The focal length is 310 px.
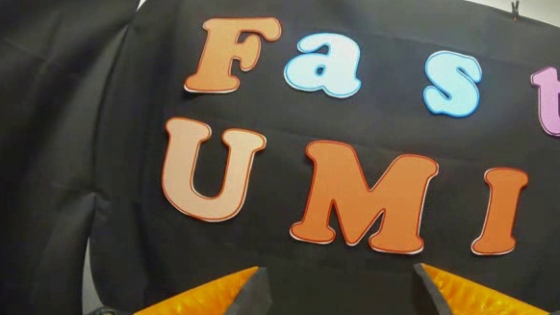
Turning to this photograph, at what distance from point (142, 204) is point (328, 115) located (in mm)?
583

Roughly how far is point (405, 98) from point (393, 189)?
9.87 inches

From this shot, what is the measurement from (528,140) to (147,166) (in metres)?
1.03

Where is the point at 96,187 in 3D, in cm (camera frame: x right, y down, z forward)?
(-58.1, 12.6, 83.3)

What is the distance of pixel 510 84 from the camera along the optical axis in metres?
0.61

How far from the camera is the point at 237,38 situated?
76.9 cm

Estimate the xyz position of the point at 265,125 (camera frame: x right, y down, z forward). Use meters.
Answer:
(-0.037, -0.086, 0.732)

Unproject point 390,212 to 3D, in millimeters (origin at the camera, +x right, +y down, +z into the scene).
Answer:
(251, 153, 673)

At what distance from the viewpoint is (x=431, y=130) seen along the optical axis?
658 mm

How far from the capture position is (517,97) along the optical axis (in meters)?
0.60

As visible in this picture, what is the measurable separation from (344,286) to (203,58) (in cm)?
77.3

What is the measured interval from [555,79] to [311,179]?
757 millimetres

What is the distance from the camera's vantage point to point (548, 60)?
57.8cm

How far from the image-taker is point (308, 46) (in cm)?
72.5

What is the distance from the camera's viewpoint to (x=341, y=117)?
700mm

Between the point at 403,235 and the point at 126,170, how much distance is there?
0.77 meters

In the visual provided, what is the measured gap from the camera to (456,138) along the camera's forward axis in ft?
2.11

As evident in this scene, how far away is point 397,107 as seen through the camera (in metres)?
0.68
